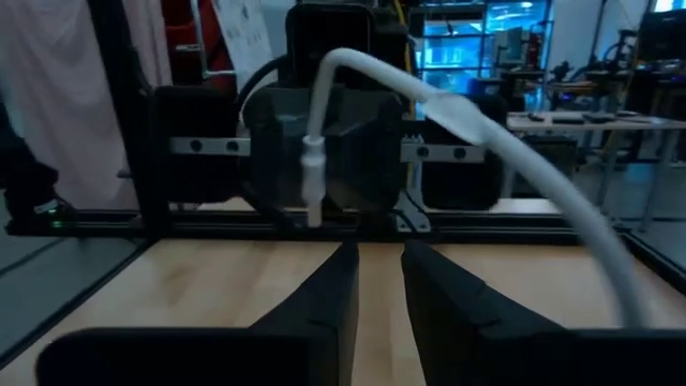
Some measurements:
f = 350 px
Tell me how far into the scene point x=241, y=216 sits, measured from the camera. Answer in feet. 2 ft
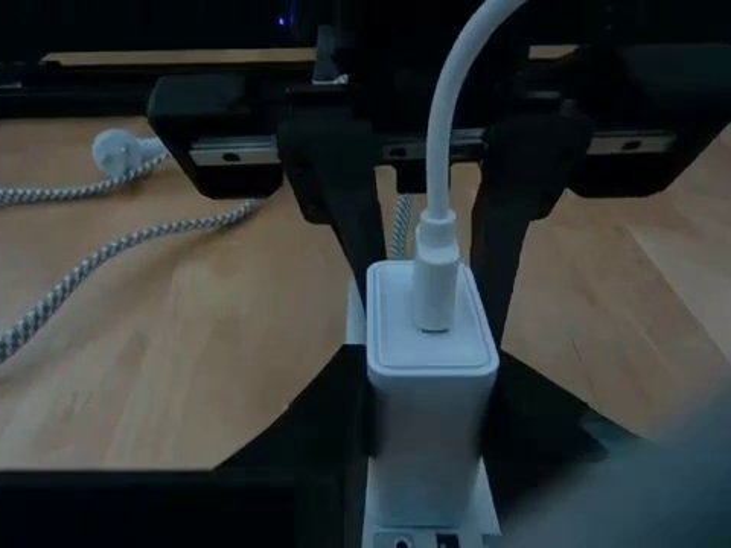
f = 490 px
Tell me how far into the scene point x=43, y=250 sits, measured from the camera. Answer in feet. 1 ft
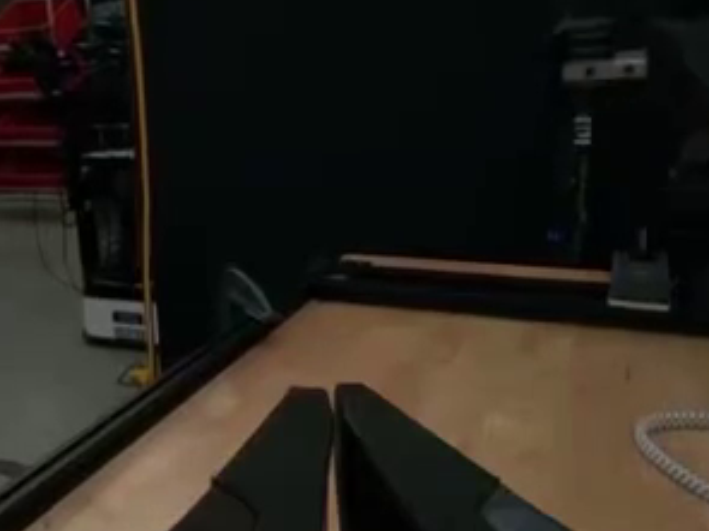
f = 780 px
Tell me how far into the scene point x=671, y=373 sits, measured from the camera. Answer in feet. 2 ft
